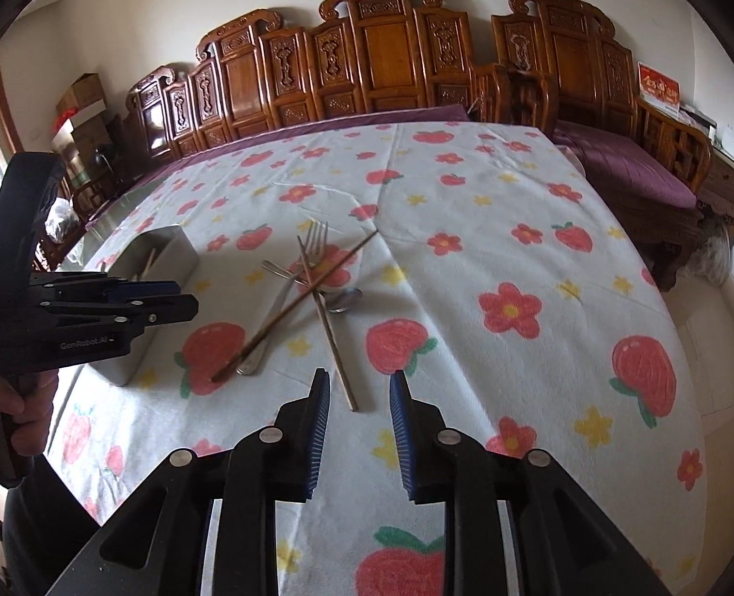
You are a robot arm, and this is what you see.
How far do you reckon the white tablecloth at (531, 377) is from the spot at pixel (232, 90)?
About 163.6 cm.
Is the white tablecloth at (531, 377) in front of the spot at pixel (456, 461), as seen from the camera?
No.
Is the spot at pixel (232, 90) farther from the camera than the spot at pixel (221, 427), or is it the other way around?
It would be the spot at pixel (232, 90).
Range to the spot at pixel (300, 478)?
I'd estimate 6.2 cm.
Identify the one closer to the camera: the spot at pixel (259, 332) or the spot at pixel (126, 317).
That's the spot at pixel (126, 317).
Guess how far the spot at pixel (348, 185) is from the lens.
I'd say 40.5 cm.
